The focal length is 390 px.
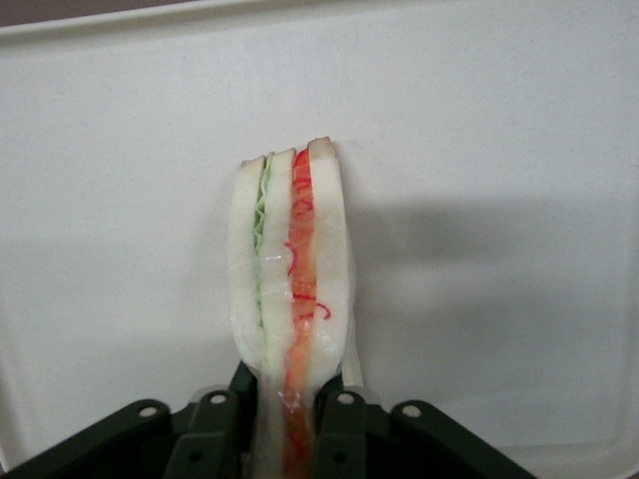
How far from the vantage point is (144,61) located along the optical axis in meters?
0.186

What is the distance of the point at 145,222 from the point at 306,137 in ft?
0.315

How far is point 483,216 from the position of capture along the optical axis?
19.4 cm

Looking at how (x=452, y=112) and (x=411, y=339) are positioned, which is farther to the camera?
(x=411, y=339)

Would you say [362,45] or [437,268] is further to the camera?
[437,268]

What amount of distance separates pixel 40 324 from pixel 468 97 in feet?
0.857

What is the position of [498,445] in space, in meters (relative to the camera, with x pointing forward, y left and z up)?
(0.223, -0.102, -0.116)

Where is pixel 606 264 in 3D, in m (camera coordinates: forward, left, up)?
(0.196, -0.145, -0.010)

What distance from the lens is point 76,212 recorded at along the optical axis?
20.5cm

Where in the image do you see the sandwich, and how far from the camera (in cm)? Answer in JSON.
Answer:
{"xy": [293, 289], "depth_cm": 13.8}

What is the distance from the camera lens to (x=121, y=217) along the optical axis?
0.204 metres

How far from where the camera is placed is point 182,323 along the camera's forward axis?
0.216 m

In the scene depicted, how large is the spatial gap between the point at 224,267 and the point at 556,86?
18.5cm

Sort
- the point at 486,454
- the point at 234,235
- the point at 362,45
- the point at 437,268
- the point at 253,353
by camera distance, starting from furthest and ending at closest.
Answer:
the point at 437,268 → the point at 362,45 → the point at 234,235 → the point at 253,353 → the point at 486,454

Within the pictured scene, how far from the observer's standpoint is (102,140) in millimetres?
195

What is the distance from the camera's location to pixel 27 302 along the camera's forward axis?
0.716 feet

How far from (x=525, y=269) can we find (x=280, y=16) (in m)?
0.173

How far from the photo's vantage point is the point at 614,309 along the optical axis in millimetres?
202
